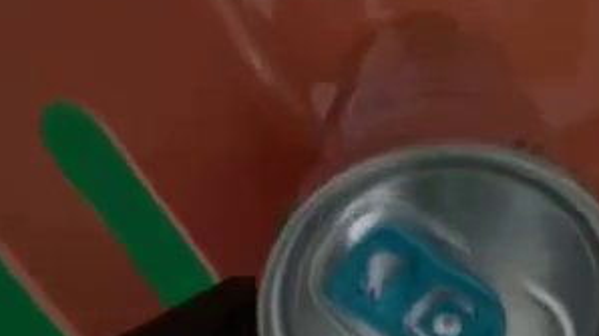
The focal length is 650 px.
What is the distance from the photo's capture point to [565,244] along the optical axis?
3.45 inches

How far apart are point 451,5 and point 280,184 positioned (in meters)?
0.075

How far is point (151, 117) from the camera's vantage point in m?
0.162

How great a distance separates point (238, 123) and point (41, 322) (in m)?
0.141

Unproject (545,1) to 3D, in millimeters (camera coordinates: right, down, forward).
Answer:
(76, -52, 194)

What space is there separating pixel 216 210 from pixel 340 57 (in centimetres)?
6.6

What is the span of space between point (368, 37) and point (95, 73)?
0.273ft

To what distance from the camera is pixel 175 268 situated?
24.4 centimetres

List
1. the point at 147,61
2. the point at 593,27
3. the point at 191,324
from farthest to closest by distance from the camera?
the point at 593,27
the point at 147,61
the point at 191,324

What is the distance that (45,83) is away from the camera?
0.456ft

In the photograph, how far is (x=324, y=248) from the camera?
0.308 feet

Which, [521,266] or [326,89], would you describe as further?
[326,89]

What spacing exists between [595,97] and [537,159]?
0.129 metres

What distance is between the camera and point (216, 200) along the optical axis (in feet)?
0.550

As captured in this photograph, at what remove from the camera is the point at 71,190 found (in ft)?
0.436

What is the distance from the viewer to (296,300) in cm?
9.6

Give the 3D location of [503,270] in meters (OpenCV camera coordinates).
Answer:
(0.029, 0.015, 0.090)

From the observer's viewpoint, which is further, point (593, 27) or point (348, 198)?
point (593, 27)

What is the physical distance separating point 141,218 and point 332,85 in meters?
0.087

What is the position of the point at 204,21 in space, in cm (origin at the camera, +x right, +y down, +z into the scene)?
(-2.6, -4.1, 18.8)

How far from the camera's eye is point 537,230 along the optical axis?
8.8cm

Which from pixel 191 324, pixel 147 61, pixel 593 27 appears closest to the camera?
pixel 191 324
